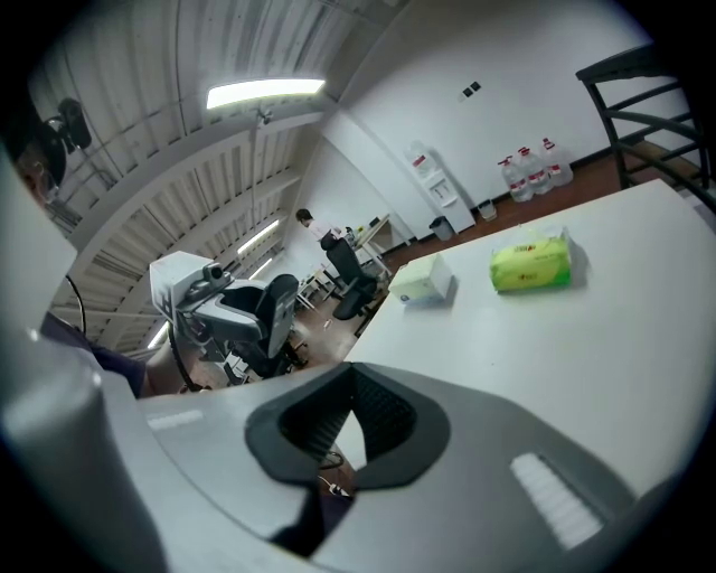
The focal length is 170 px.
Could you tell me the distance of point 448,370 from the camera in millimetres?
242

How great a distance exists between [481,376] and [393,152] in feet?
9.005

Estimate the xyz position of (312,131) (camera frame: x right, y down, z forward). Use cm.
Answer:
(-78.3, -271.9, 240.8)

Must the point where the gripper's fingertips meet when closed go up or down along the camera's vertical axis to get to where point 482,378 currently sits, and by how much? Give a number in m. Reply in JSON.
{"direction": "down", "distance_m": 0.087}

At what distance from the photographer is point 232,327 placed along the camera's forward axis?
14.8 centimetres

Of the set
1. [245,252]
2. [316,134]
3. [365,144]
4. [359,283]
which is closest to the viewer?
[359,283]

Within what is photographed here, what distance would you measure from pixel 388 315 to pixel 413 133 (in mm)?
2488

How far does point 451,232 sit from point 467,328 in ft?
7.720

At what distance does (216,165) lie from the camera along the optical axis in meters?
1.709

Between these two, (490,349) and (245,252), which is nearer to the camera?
(490,349)

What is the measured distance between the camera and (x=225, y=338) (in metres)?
0.153

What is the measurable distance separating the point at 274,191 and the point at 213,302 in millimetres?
3715

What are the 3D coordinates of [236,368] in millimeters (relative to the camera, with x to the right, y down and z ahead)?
(-2861, 2092, 3289)

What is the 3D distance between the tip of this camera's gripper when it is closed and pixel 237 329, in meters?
0.122

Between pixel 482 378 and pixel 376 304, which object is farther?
pixel 376 304

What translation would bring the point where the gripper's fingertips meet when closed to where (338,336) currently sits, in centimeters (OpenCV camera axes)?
(-26.0, 77.8, 237.8)

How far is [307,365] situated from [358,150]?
341.0 cm

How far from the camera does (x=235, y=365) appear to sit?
3.300 metres

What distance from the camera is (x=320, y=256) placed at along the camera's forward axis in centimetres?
452.3

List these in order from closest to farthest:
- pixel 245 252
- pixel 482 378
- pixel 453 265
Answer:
pixel 482 378 → pixel 453 265 → pixel 245 252

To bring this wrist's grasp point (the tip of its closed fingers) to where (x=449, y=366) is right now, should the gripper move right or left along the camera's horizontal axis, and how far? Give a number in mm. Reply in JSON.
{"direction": "right", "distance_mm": 164}

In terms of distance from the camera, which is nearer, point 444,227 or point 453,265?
point 453,265

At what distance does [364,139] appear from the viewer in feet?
6.662

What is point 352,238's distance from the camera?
306.6cm

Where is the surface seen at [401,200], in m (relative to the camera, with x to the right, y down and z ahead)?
(0.708, -1.270, 2.458)

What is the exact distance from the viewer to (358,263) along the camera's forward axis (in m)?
1.808

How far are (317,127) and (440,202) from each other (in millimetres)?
2302
